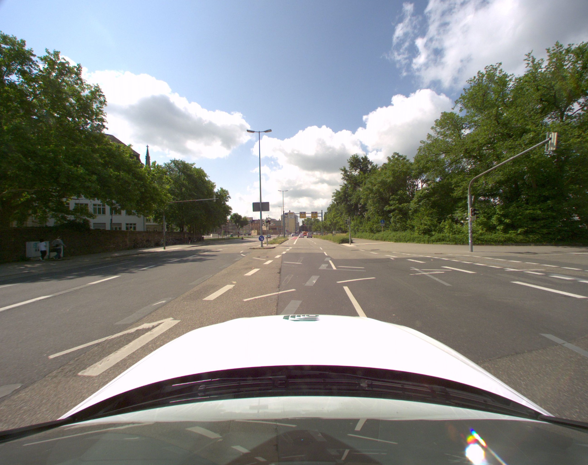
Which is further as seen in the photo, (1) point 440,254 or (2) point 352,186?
(2) point 352,186

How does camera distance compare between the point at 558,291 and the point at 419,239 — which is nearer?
the point at 558,291

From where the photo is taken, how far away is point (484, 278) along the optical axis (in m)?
6.65

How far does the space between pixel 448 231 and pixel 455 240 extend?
1.40m

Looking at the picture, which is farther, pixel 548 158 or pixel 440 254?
pixel 548 158

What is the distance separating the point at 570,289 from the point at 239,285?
27.9ft

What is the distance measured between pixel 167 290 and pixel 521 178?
98.8ft

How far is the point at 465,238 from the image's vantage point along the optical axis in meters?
20.7

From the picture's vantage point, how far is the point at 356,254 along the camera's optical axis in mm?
15128

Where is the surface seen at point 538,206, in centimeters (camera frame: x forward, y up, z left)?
(1890, 211, -2064)

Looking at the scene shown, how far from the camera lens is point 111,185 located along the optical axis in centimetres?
1704

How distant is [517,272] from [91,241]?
99.9 feet

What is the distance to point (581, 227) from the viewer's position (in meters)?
17.5

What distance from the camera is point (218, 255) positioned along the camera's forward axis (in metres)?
16.0

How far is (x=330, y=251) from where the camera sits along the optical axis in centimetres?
1812

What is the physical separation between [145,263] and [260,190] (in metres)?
12.7

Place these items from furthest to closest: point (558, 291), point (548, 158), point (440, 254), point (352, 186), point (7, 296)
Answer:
point (352, 186)
point (548, 158)
point (440, 254)
point (7, 296)
point (558, 291)

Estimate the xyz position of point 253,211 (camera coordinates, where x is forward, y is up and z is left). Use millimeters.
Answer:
(23301, 2115, 4703)

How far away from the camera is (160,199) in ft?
77.4

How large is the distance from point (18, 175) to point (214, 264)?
15592 mm

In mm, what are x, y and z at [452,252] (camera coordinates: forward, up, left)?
(15678, -1494, -10975)

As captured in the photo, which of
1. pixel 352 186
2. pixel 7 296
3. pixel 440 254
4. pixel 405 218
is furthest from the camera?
pixel 352 186

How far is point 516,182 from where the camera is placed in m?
21.0
